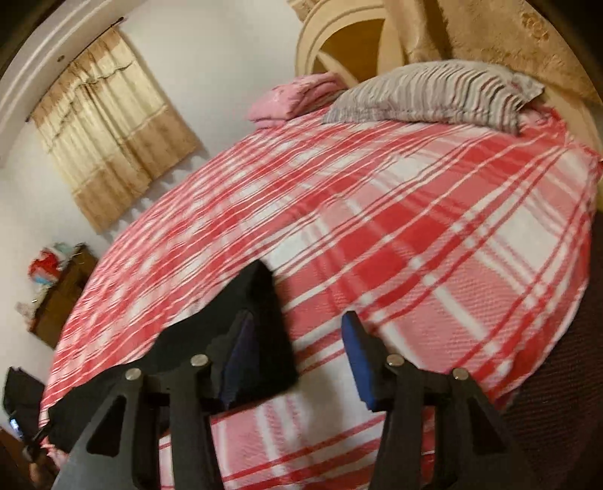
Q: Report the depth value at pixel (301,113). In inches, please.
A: about 36.9 inches
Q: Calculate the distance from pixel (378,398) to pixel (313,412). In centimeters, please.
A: about 6.6 centimeters
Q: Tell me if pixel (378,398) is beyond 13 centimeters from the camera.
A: no
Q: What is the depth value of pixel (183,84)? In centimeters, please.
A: about 155.4 centimeters
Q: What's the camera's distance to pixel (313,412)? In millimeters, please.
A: about 107 millimeters
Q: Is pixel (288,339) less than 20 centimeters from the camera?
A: yes
